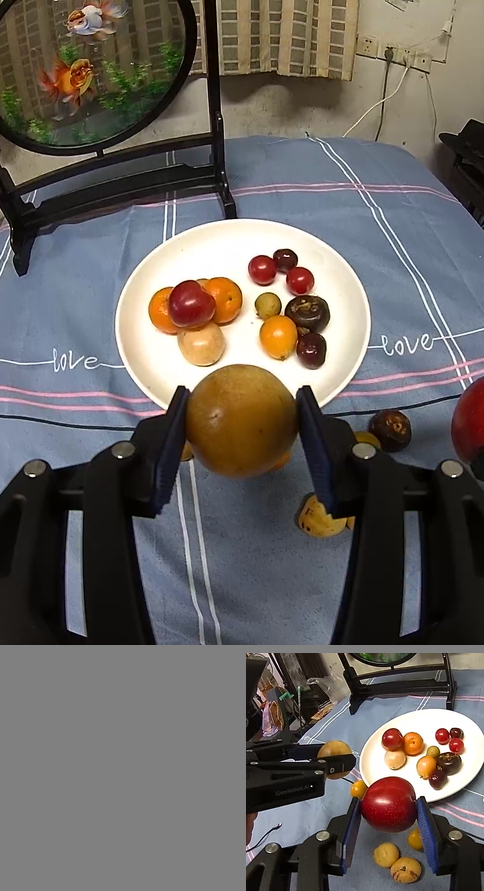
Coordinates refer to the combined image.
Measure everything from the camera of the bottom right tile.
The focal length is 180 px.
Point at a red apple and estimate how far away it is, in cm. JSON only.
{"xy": [388, 804], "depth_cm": 10.4}
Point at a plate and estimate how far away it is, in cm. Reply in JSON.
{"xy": [473, 740], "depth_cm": 32.8}
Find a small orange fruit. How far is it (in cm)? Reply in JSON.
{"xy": [358, 788], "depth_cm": 32.8}
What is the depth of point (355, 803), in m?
0.105
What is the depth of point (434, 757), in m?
0.334
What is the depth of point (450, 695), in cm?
44.7
